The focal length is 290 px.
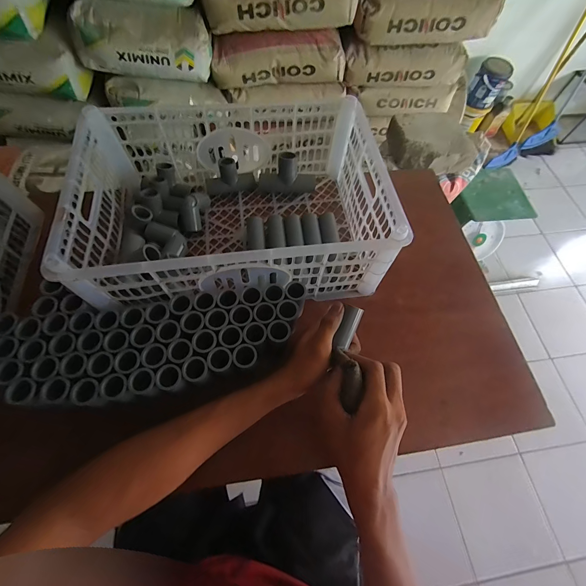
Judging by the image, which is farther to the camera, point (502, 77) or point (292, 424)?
point (502, 77)

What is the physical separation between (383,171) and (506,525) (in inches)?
47.09

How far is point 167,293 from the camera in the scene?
0.365 m

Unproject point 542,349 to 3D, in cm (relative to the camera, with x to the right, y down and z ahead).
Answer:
(102.4, 23.4, 119.3)

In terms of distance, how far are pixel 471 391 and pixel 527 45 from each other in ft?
7.162

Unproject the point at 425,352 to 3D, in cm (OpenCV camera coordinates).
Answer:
(19.7, 8.8, 43.2)

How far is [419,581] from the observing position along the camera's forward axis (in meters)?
0.905

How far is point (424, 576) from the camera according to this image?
2.978 ft

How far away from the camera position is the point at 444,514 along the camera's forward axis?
94.3 centimetres

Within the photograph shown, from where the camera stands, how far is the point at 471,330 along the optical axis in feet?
1.463

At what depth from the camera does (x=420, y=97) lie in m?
1.039

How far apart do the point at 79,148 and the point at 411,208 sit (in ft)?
1.726

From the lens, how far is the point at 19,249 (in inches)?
17.13

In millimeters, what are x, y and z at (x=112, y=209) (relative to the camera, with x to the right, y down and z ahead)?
(-261, -120, 418)

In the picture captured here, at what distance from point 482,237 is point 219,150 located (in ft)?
3.542

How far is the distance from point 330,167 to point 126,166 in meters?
0.357

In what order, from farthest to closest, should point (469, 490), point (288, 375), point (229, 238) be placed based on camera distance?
point (469, 490) → point (229, 238) → point (288, 375)

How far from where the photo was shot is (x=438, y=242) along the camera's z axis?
20.27 inches

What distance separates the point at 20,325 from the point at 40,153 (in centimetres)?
73.4

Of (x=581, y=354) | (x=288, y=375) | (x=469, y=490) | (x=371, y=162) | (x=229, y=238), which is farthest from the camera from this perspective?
(x=581, y=354)

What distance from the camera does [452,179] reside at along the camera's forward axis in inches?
35.77

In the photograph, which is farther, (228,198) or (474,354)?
(228,198)

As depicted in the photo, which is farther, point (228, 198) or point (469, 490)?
point (469, 490)
